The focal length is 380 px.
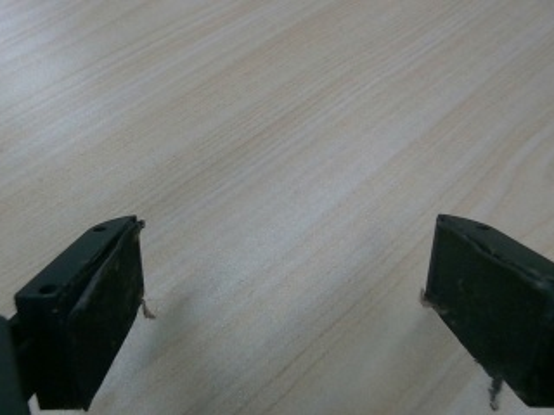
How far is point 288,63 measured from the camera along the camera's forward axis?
0.166 meters

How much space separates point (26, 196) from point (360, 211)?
0.389 ft

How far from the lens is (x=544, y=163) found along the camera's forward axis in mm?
145

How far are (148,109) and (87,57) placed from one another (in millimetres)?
45

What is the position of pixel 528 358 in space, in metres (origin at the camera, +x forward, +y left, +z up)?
(0.067, -0.043, -0.026)

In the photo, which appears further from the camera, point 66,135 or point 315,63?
point 315,63

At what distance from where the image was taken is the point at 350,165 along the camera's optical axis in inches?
5.55

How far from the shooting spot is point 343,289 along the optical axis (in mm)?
118

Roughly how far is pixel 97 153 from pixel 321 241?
90 mm

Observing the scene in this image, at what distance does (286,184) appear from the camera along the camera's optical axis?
0.136 meters

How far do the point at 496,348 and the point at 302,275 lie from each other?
57mm

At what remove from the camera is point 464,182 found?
0.457ft

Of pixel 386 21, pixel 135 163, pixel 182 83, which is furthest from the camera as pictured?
pixel 386 21

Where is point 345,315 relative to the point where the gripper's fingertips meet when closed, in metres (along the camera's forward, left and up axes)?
(0.001, -0.017, -0.025)

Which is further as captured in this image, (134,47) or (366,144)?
(134,47)

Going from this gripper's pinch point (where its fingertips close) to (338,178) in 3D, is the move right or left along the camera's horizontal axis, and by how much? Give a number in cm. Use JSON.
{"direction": "right", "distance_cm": 1.9}

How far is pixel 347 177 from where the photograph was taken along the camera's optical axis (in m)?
0.138

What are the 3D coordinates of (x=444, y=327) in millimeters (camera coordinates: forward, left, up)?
(115, -50, -36)

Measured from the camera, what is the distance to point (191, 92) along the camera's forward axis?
6.11 inches

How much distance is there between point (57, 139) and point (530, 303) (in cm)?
15.5

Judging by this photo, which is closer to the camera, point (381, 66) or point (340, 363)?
point (340, 363)

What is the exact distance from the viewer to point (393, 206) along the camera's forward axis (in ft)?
0.437

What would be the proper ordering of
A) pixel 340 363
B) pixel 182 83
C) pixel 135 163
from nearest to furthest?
pixel 340 363 → pixel 135 163 → pixel 182 83

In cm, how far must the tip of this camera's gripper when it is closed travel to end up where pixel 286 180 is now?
2.9

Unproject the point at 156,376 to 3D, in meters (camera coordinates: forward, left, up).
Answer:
(0.104, 0.034, -0.048)

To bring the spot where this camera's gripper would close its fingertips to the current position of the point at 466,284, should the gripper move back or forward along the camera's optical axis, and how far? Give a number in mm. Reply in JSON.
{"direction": "back", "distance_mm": 32}

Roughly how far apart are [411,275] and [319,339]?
0.119 feet
